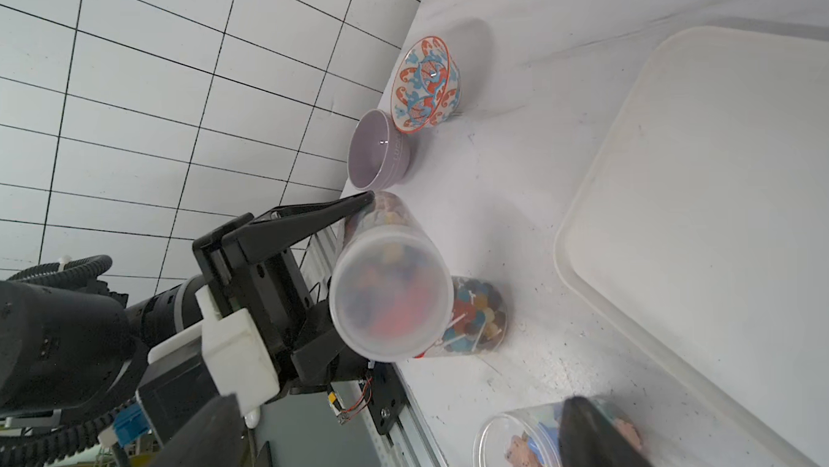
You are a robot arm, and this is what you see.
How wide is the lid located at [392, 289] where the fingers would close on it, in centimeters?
5.3 centimeters
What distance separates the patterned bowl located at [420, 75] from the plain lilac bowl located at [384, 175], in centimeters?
Roughly 14.3 centimeters.
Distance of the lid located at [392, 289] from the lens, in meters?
0.179 meters from the camera.
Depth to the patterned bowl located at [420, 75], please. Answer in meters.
Close to 0.584 meters.
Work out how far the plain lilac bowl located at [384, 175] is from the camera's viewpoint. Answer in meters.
Maybe 0.569 meters.
